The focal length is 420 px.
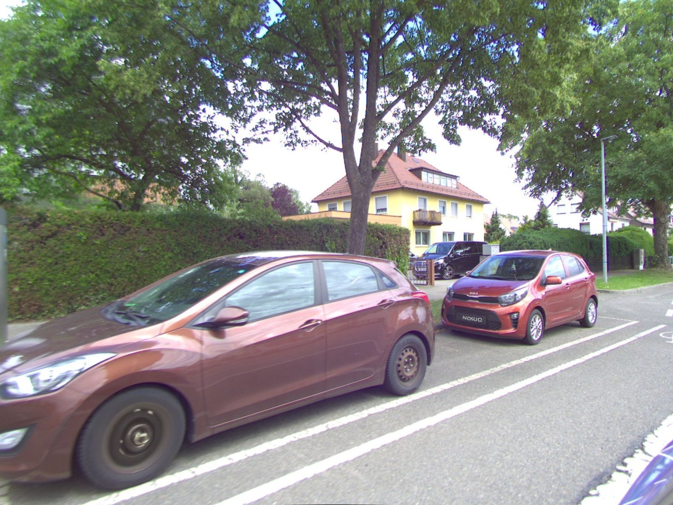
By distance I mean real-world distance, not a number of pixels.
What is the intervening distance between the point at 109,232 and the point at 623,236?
32543 millimetres

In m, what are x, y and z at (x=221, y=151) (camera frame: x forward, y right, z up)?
(10.65, -2.92, 2.49)

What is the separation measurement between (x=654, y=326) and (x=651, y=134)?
14882 mm

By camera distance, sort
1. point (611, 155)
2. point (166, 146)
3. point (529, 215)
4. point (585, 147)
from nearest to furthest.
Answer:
point (166, 146)
point (611, 155)
point (585, 147)
point (529, 215)

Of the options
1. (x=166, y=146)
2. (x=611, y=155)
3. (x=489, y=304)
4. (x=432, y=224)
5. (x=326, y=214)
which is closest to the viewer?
(x=489, y=304)

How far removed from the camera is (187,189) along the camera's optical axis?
481 inches

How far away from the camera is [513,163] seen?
25056 millimetres

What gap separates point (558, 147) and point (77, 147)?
2187 centimetres

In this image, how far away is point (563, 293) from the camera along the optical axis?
726cm

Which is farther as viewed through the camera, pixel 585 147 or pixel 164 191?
pixel 585 147

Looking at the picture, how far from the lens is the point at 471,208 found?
43532 mm

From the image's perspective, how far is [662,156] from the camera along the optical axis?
1999 cm

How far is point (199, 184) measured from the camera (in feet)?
37.1

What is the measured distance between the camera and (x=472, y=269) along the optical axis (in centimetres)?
798

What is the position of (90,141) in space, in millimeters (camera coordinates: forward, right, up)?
(9474, -5603, 2428)

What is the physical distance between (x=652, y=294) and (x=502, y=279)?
35.0 ft

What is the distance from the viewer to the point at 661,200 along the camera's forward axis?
23581 millimetres

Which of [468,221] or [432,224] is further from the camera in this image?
[468,221]

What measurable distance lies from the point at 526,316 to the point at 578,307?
191cm

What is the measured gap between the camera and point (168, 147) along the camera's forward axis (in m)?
9.70

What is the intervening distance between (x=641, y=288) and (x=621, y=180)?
6.62m

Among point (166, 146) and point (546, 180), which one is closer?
point (166, 146)

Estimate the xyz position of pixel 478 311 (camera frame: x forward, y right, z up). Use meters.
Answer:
(6.84, 2.32, -0.92)
